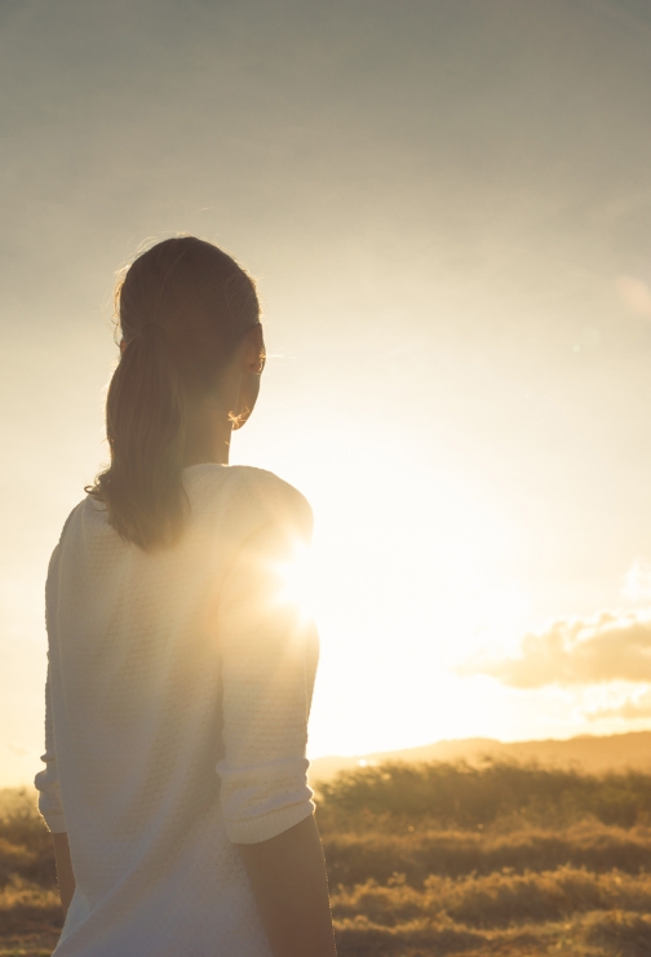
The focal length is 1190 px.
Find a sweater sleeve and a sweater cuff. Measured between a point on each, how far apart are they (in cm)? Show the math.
Sweater sleeve: pixel (264, 686), depth ≈ 128.1 cm
Sweater cuff: pixel (268, 824), depth ≈ 125.2 cm
Gap across the image ≈ 14.0 cm
Depth gap = 128.1 − 125.2 = 2.9 cm
Straight-line distance = √(gap across the image² + depth gap²) = √(14.0² + 2.9²) = 14.3 cm
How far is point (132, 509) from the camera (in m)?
1.344
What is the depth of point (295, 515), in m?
1.355
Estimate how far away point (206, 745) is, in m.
1.344
